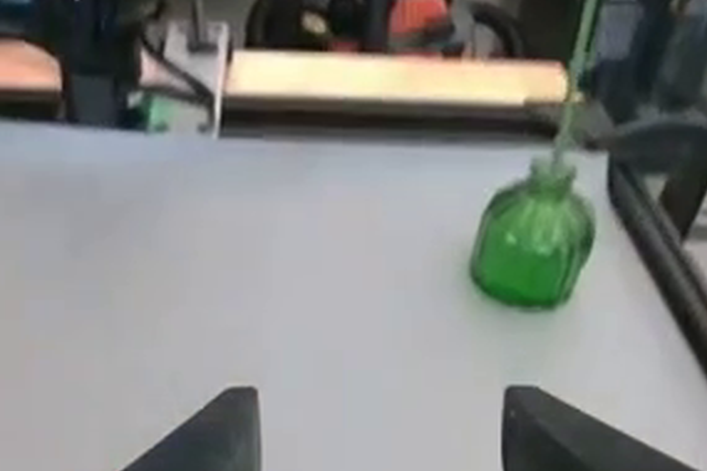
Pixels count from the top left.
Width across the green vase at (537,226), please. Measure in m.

Approx. 0.064 m

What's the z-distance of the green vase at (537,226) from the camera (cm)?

Approx. 45.3 cm

